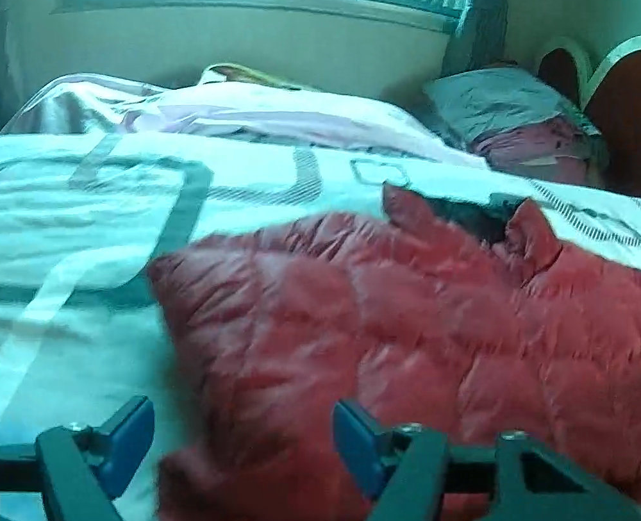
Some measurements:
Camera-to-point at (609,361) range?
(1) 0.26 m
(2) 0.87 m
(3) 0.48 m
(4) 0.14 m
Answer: 1
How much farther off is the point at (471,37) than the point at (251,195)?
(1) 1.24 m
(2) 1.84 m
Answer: 1
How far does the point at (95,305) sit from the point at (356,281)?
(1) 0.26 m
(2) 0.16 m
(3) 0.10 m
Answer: 2
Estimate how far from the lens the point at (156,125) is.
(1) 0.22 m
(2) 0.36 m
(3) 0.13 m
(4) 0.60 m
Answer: 4
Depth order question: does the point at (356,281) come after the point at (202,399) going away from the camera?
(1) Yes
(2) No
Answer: 1
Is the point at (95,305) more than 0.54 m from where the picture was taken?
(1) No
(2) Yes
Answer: 1
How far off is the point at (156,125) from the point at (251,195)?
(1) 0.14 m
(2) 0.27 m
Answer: 2
